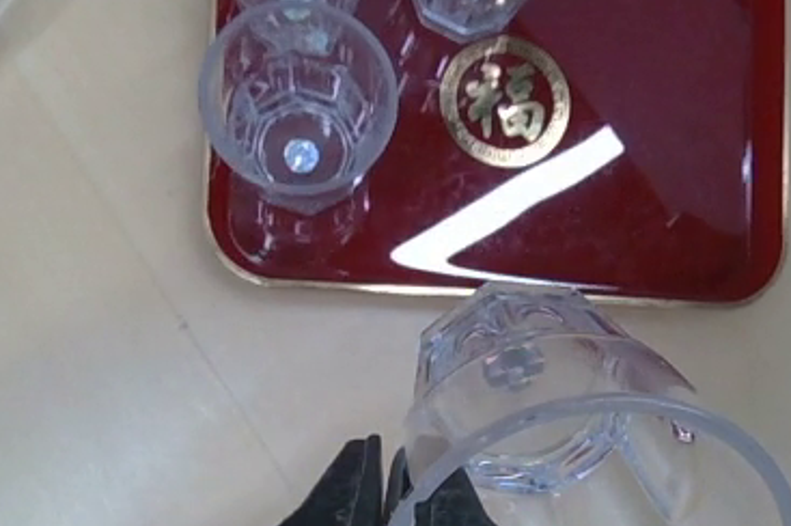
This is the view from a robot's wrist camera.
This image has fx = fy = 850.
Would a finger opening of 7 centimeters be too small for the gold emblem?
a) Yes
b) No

b

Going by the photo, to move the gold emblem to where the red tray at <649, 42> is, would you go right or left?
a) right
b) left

a

